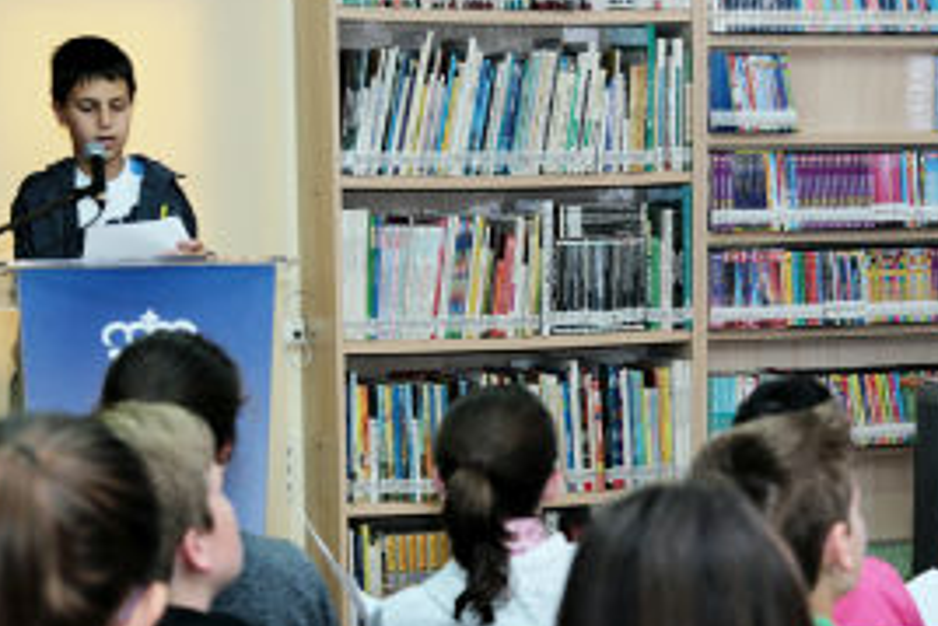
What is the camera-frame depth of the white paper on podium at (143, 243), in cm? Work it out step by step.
Edges: (83, 245), (188, 237)
Actual size across the view ≈ 21.3 cm
Size in pixels = √((188 - 83)² + (245 - 237)²) = 105 px
Focal length ≈ 2050 px
Distance from the camera = focal length × actual size / size in pixels = 2050 × 21.3 / 105 = 415.9 cm
